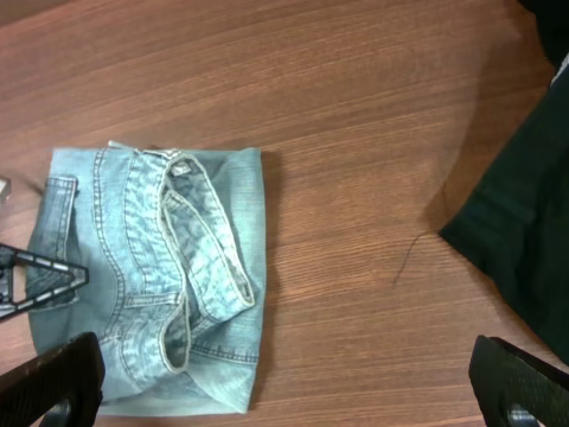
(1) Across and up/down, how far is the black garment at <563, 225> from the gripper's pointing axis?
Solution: The alignment correction needed for the black garment at <563, 225> in gripper coordinates is 19.5 cm to the right and 5.3 cm down.
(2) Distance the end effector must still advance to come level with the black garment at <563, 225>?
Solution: About 17.9 cm.
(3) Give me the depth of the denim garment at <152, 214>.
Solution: Approximately 31.2 cm.
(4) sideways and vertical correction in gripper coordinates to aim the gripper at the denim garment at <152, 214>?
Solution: Go 11.7 cm to the left and 5.9 cm down.
